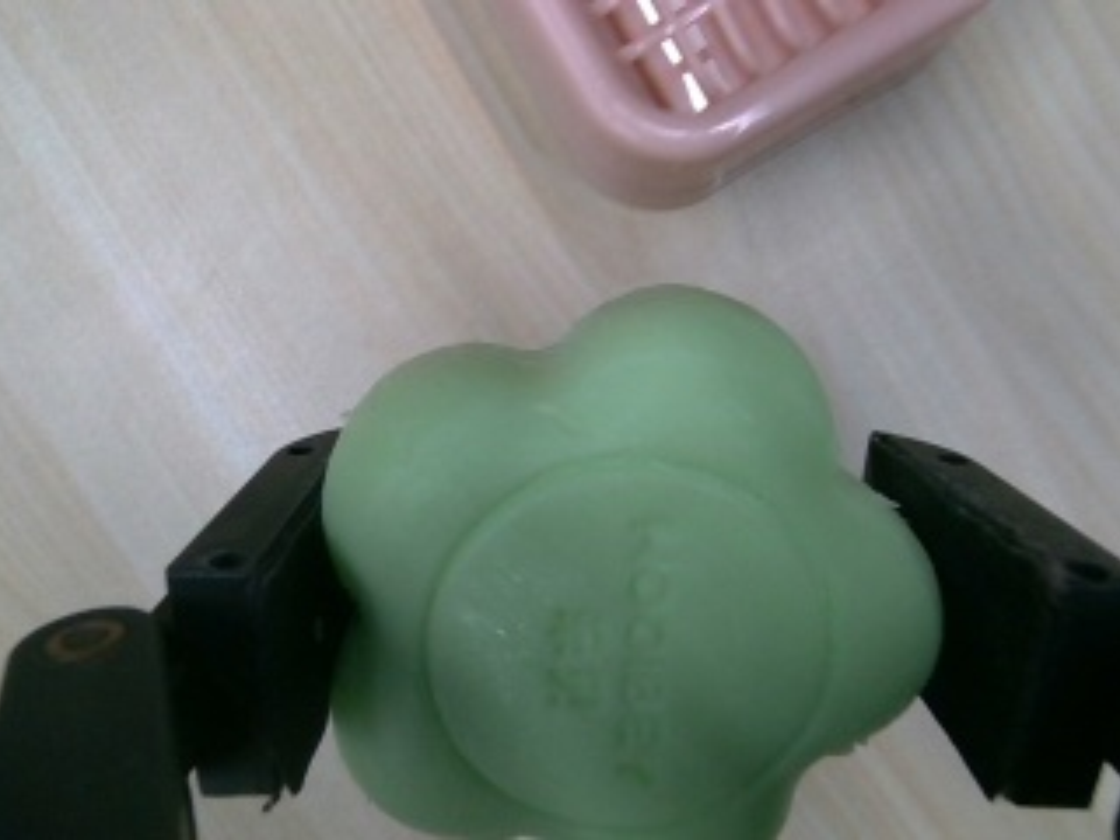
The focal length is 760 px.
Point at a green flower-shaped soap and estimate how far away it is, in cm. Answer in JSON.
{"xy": [645, 631], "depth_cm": 6.6}
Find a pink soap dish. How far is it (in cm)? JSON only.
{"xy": [677, 85], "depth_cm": 14.2}
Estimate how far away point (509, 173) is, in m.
0.158
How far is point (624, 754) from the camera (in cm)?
6.7
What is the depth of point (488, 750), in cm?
6.9
